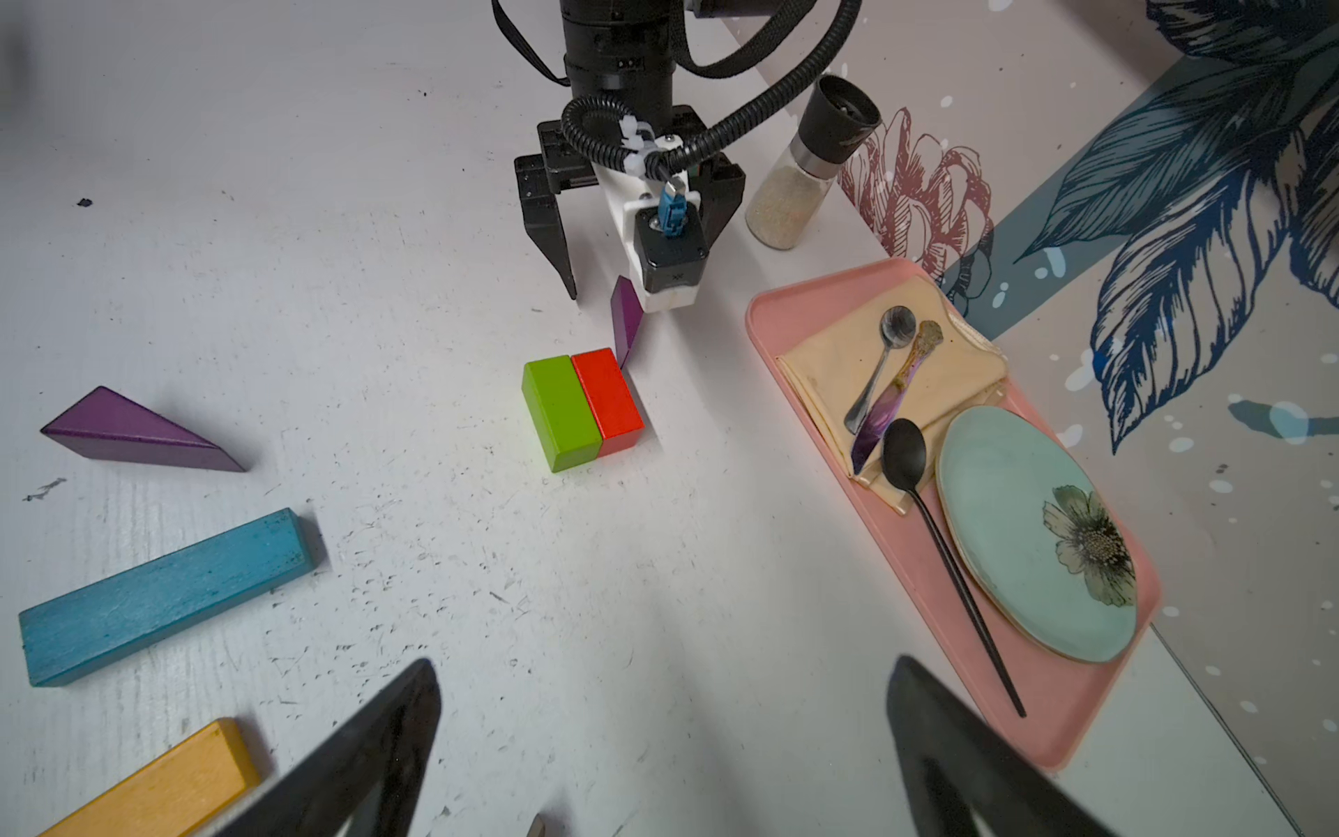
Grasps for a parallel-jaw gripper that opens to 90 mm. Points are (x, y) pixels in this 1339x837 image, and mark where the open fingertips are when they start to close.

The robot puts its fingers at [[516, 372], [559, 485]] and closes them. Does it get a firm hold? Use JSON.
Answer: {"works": true}

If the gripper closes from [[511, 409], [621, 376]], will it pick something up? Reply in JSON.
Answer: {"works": true}

